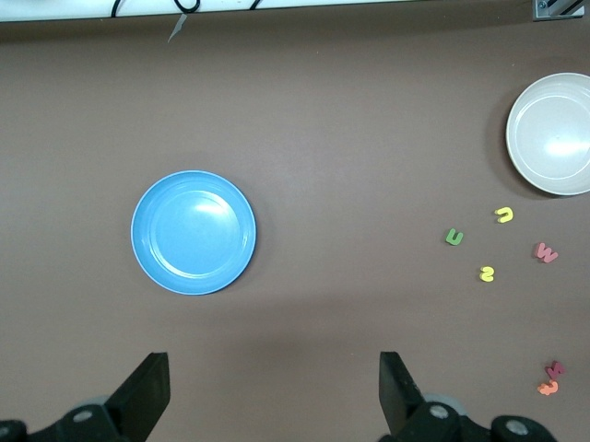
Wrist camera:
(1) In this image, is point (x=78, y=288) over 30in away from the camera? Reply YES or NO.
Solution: NO
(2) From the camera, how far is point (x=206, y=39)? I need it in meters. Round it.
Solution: Approximately 0.59m
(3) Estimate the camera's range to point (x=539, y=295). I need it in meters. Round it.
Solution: Approximately 0.60m
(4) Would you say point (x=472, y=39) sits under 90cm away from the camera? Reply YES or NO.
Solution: YES
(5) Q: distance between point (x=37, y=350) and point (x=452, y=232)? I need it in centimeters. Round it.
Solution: Approximately 71cm
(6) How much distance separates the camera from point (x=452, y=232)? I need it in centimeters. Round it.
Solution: Approximately 59cm
